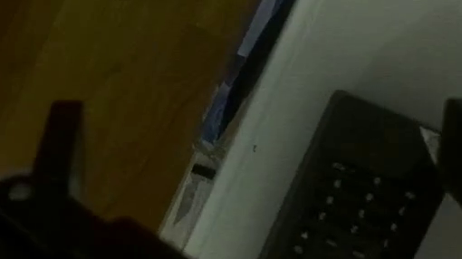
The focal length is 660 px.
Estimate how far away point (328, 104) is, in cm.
27.1
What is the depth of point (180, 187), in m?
0.792
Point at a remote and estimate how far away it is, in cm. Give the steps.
Location: (345, 187)
Edges: (297, 174), (426, 230)
Apparent size = √((426 - 297)² + (230 - 174)²) = 141 px
Actual size ≈ 5.7 cm
Distance = focal length · actual size / apparent size = 660 · 5.7 / 141 = 26.7 cm
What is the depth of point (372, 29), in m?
0.280
